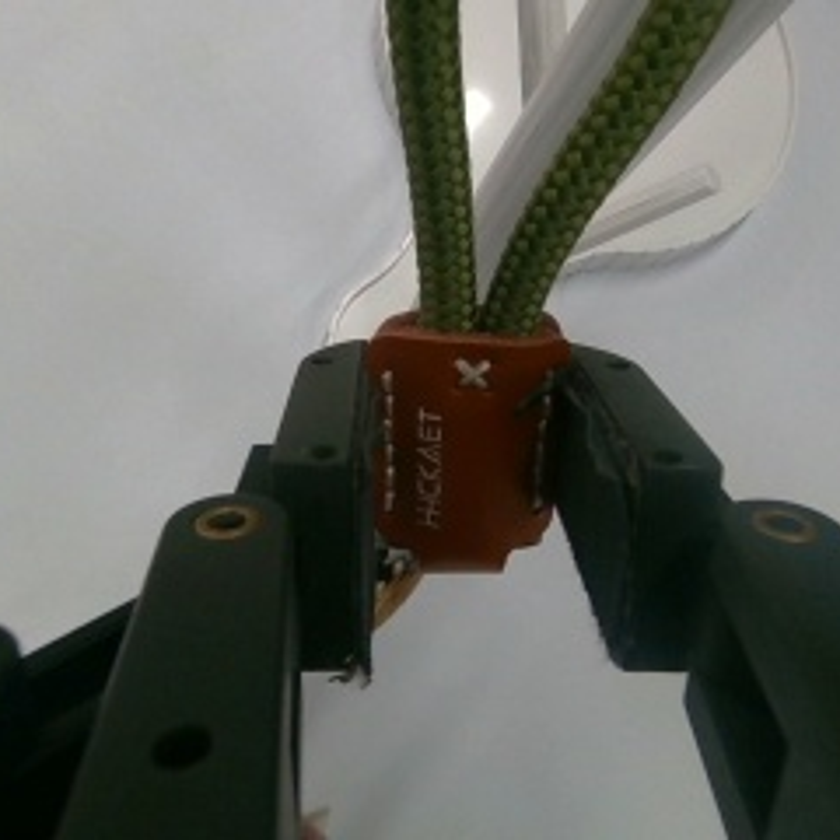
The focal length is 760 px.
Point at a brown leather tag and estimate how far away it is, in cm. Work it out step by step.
Pixel: (463, 383)
Opposite edges: (458, 567), (470, 332)
Apparent span = sqrt((470 - 458)^2 + (567 - 332)^2) = 235 px
Physical span ≈ 3.3 cm
Distance = focal length * physical span / apparent span = 760 * 3.3 / 235 = 10.7 cm
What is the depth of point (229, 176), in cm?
25.8
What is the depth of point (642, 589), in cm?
7.9
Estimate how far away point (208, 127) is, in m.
0.259
